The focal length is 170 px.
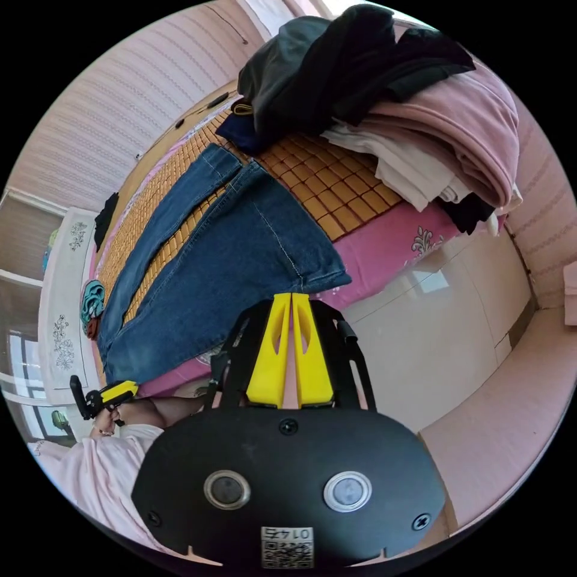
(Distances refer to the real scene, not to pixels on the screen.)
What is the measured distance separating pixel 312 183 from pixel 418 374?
871mm

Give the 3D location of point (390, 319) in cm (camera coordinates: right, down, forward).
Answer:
(45.6, 11.3, 68.4)

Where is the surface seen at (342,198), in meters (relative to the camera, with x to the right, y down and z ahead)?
(0.078, -0.144, 0.223)

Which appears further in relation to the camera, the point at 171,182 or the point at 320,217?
the point at 171,182

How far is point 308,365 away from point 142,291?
57.0 cm

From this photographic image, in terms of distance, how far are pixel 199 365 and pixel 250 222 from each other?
1.005 ft

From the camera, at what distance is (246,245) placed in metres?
0.267

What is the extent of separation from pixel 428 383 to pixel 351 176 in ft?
2.994

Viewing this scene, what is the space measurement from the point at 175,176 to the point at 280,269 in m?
0.616

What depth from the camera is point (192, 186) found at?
0.363 m

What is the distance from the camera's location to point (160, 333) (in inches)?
13.01

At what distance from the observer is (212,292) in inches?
11.29

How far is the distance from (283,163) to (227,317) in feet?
1.008

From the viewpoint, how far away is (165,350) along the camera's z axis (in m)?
0.323

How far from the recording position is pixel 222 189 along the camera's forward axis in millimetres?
321

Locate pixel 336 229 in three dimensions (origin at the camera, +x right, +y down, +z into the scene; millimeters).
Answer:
(65, -91, 222)

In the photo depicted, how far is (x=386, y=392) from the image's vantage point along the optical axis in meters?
0.644

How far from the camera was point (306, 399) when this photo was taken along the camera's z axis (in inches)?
2.27

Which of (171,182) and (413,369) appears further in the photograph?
(413,369)

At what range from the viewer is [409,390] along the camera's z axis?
609 mm

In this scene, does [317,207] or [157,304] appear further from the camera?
[157,304]

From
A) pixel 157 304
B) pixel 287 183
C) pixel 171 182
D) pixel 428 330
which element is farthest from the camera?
pixel 428 330

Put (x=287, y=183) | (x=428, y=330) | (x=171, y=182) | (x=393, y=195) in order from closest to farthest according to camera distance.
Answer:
(x=393, y=195)
(x=287, y=183)
(x=171, y=182)
(x=428, y=330)
